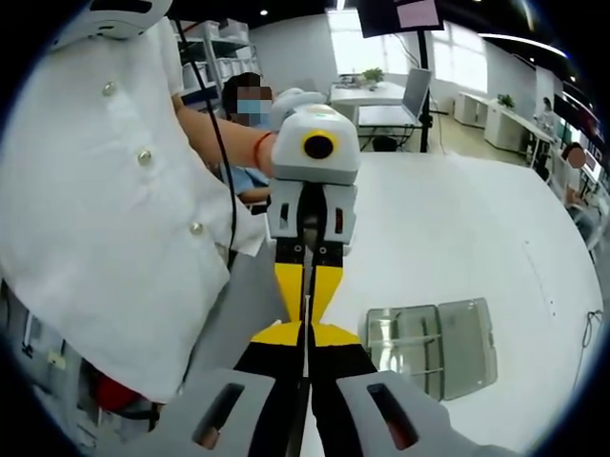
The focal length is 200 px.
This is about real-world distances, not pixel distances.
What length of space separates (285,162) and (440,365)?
1.082ft

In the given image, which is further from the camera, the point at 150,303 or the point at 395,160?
the point at 395,160

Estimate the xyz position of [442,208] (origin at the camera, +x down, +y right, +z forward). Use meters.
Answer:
(-0.068, 0.370, 0.452)

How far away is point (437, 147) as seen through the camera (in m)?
2.205

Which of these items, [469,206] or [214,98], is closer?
[469,206]

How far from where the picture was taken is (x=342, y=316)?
32.4 centimetres

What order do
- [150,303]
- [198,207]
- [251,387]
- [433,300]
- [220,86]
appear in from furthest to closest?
1. [220,86]
2. [433,300]
3. [198,207]
4. [150,303]
5. [251,387]

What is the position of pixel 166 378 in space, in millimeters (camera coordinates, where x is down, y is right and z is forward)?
(150, -143, 128)

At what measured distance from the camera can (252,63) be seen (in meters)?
2.212

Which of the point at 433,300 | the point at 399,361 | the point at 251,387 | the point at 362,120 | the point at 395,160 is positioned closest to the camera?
the point at 251,387

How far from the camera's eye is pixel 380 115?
742 mm

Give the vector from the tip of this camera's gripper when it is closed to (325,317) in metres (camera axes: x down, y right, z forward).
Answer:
(0.085, 0.030, 0.203)

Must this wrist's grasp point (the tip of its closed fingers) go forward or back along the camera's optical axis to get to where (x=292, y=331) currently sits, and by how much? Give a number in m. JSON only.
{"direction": "back", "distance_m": 0.029}

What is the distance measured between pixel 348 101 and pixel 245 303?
6.944 feet

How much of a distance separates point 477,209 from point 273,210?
1.908 ft

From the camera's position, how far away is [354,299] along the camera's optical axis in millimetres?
342

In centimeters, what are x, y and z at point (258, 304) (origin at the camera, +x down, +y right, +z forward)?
(9.9, -6.5, 26.2)

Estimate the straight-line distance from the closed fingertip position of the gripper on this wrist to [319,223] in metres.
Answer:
0.091

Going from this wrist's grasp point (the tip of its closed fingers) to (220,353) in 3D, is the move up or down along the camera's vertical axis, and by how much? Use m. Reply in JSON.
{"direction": "down", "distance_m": 0.085}

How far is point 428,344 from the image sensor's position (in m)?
0.247

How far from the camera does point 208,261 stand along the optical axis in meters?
0.193

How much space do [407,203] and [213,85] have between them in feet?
6.687

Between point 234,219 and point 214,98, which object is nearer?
point 234,219

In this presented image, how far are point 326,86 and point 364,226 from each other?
14.141 ft

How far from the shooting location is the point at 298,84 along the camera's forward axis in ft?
10.307

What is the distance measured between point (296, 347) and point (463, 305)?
12.96 inches

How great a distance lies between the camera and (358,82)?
2.319 metres
